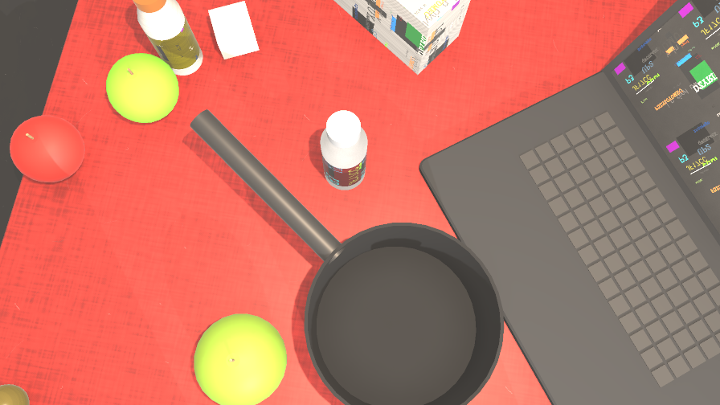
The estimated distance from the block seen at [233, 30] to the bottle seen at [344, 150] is 20.8 cm.
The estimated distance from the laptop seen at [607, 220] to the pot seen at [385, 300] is 24.3 cm.
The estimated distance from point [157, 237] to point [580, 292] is 43.2 cm.
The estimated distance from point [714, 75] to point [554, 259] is 22.4 cm.
